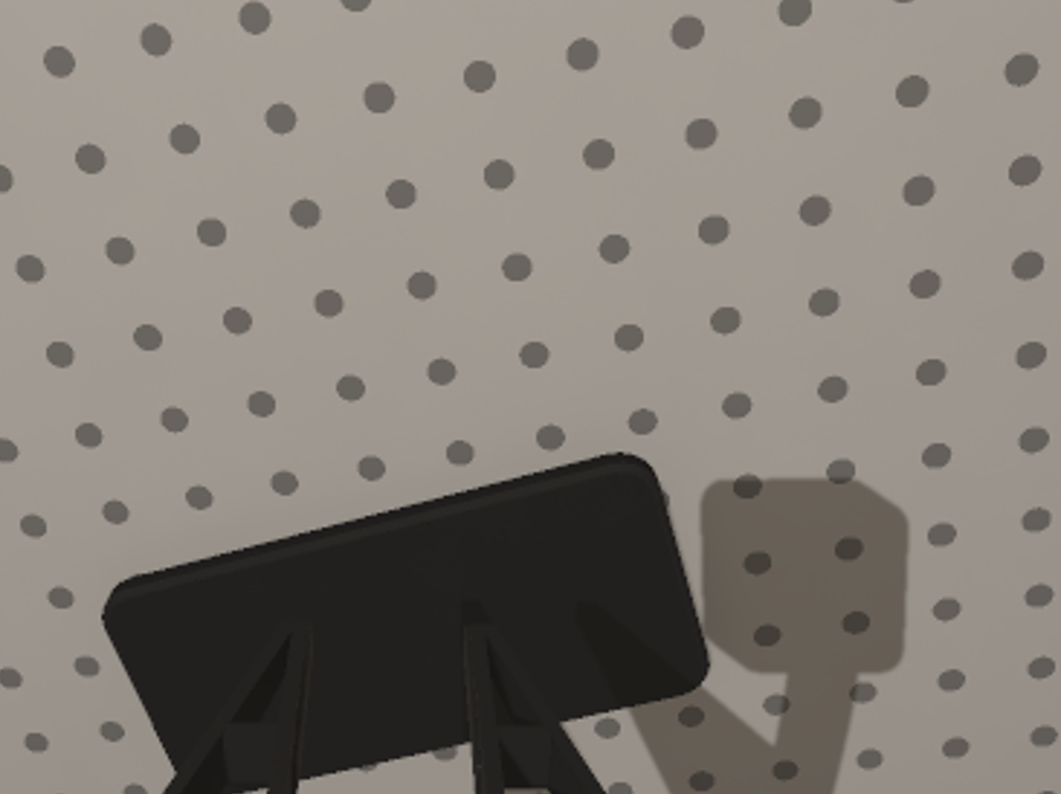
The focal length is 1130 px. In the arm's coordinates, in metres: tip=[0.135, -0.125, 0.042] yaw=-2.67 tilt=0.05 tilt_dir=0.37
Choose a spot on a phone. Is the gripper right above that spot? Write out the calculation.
Phone: pixel (407, 604)
Where the gripper would land: (413, 354)
Error right in the image ≈ 0.000 m
Error up in the image ≈ -0.064 m
Image right, in the arm's axes = (cos(yaw), sin(yaw)) = (cos(-2.67), sin(-2.67)) = (-0.891, -0.454)
Image up, in the arm's axes = (-sin(yaw), cos(yaw)) = (0.454, -0.891)
Move = error right × image right + error up × image up = 0.000 × (-0.891, -0.454) + (-0.064) × (0.454, -0.891) = (-0.029, 0.057) m
New position = tip + move = (0.135, -0.125) + (-0.029, 0.057) = (0.106, -0.068) m
Length of the move = √((-0.029)² + 0.057²) = 0.064 m
Lined up (within 0.02 m)? 0.064 ≥ 0.02, so no
